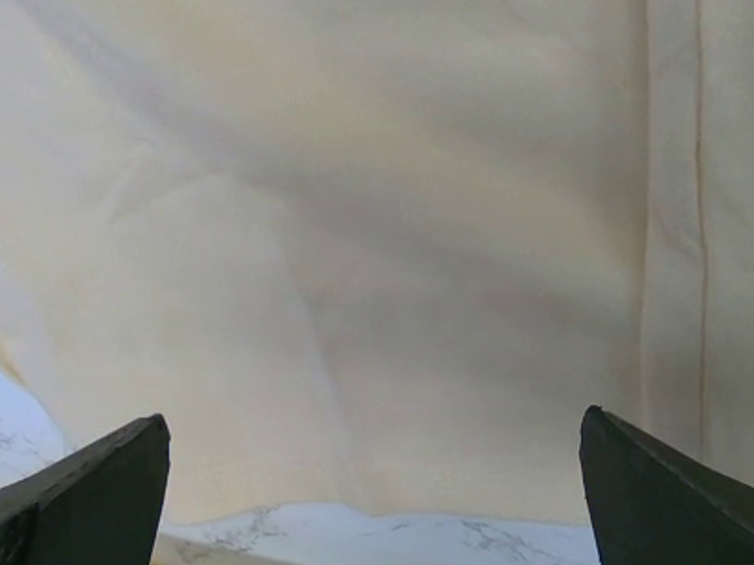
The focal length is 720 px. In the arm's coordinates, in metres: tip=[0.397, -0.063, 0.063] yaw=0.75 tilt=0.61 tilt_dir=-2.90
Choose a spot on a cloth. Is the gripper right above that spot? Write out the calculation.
Cloth: at (363, 188)
Where the gripper would land: (473, 319)
Gap right in the image ≈ -0.032 m
Gap up in the image ≈ 0.029 m
Image right, in the arm's axes = (cos(yaw), sin(yaw)) = (cos(0.75), sin(0.75)) = (0.732, 0.682)
Image up, in the arm's axes = (-sin(yaw), cos(yaw)) = (-0.682, 0.732)
Move = gap right · image right + gap up · image up = -0.032 · (0.732, 0.682) + 0.029 · (-0.682, 0.732) = (-0.043, -0.001) m
Target = tip + move = (0.397, -0.063) + (-0.043, -0.001) = (0.354, -0.064) m
Distance to move = √((-0.043)² + (-0.001)²) = 0.043 m
Lined up (within 0.02 m)? 0.043 ≥ 0.02, so no
